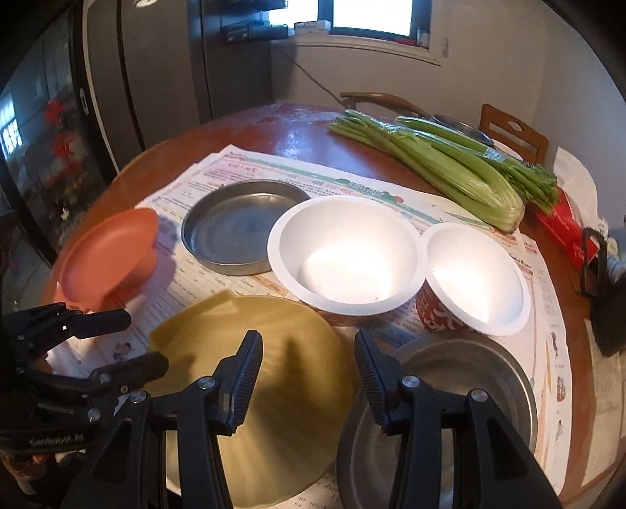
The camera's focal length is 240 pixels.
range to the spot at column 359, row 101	1.061 m
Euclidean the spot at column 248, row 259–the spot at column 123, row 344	0.146 m
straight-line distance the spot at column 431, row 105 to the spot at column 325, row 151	1.088 m
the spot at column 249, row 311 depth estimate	0.168 m
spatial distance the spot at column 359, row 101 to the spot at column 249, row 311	1.364 m
